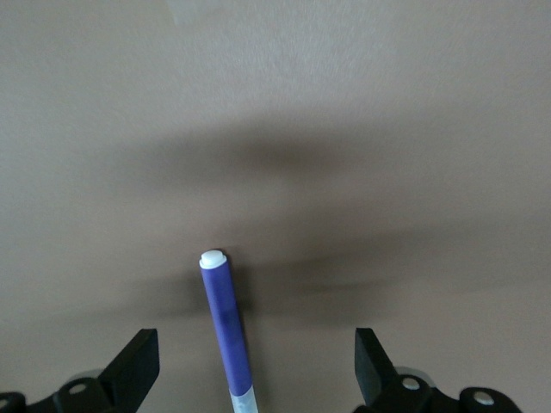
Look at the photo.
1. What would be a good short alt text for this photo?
Purple pen-like object between black gripper jaws
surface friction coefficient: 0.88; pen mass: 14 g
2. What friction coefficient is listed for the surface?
The surface's friction coefficient is listed as 0.88.
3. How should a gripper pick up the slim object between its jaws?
Close gently around its sides
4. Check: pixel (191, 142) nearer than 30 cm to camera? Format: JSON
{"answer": true}
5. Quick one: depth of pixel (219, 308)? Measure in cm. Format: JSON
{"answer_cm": 19.2}
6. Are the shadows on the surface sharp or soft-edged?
The shadows on the surface are soft-edged and blurry.
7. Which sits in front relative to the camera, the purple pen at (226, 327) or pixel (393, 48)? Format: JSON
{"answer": "pixel (393, 48)"}
